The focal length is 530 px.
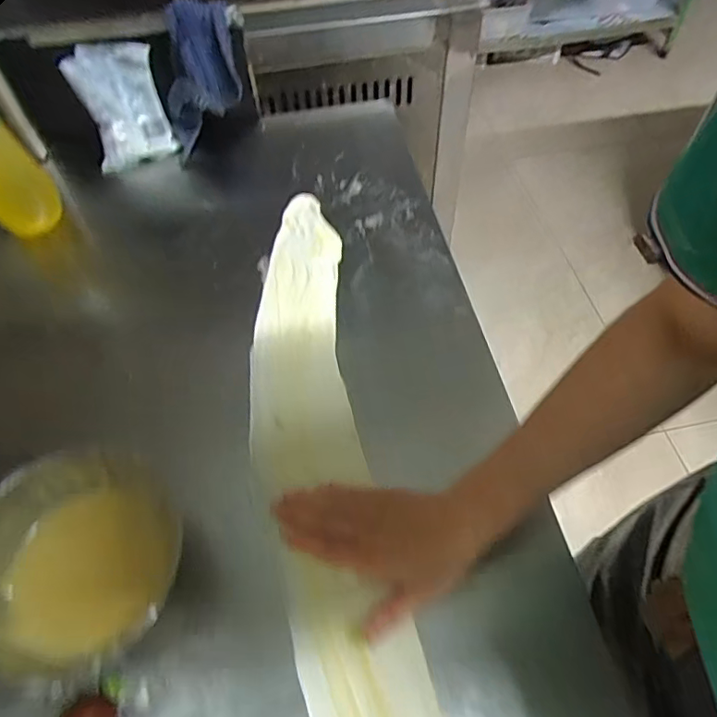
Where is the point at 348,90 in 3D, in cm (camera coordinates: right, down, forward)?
(-1.7, -46.3, 91.9)

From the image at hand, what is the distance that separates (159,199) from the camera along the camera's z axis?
2.624 ft

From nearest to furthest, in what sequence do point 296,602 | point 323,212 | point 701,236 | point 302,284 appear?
point 701,236 < point 296,602 < point 302,284 < point 323,212

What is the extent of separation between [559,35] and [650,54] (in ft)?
1.390

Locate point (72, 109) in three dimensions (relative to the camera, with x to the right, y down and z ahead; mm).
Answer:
(-383, -333, 714)

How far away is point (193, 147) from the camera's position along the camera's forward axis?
76.4 cm

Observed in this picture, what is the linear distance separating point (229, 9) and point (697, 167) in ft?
2.085

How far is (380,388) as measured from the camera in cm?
69.1

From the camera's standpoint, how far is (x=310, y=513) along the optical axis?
452 mm

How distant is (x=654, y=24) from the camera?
7.305 ft

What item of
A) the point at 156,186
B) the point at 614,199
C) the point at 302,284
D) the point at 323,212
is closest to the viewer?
the point at 302,284

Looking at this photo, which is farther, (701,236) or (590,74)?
(590,74)

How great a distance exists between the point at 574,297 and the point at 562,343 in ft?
0.551

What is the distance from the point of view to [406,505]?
1.461ft

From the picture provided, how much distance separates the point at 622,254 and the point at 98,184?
1568 millimetres

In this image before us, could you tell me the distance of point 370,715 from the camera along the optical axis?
39.7cm

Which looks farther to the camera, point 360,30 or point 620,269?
point 620,269

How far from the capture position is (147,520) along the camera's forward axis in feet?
1.480

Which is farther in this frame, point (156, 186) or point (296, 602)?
point (156, 186)

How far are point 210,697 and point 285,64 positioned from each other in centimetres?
84.6

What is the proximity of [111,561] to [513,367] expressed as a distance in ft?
4.058

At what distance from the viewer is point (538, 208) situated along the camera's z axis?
1.820 meters

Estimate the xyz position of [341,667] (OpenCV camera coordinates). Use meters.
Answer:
(-0.013, 0.237, 0.409)
